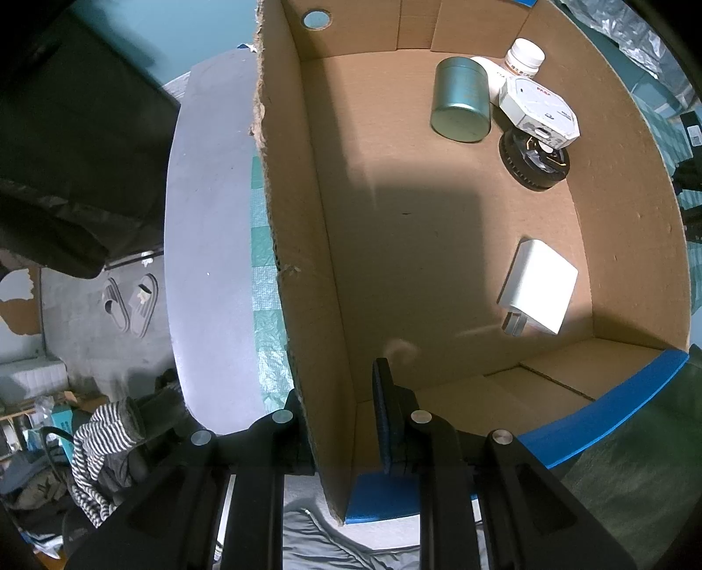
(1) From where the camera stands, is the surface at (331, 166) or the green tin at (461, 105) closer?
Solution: green tin at (461, 105)
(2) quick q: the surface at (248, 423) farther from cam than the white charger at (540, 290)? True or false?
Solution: true
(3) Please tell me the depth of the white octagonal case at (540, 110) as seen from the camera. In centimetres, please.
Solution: 11.7
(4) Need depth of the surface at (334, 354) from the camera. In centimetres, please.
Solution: 12.4
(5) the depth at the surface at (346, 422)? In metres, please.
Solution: 0.114
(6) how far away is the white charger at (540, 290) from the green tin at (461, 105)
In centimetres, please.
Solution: 12.9
